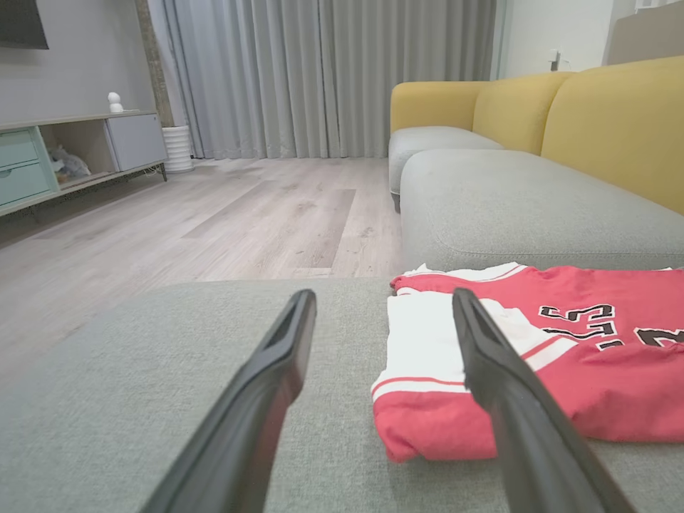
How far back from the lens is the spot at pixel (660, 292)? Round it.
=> Approximately 31 cm.
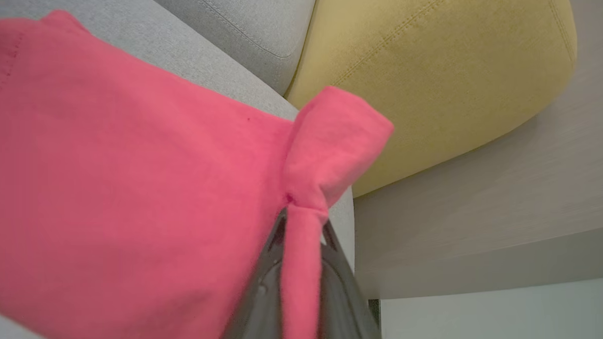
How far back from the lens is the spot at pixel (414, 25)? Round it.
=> Approximately 34 cm.
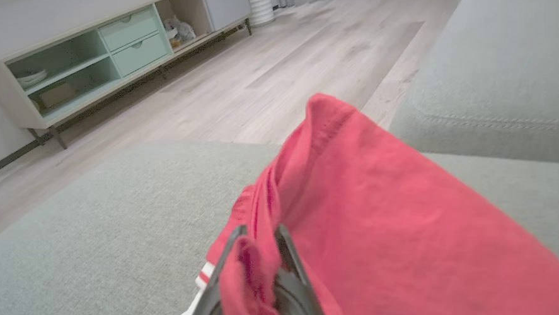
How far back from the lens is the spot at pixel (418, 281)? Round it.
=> Approximately 14 cm.
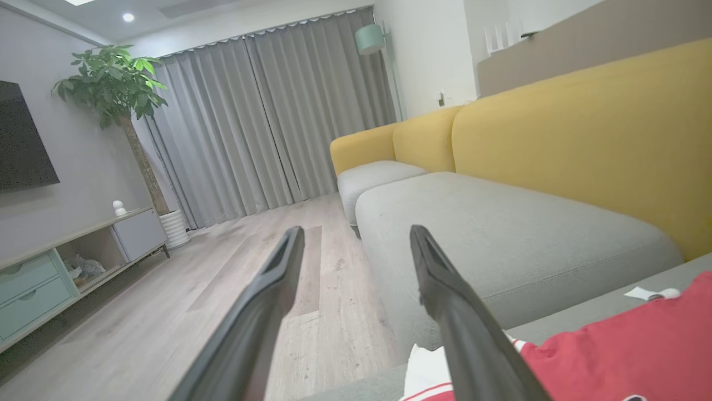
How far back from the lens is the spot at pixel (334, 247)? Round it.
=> Approximately 174 cm.
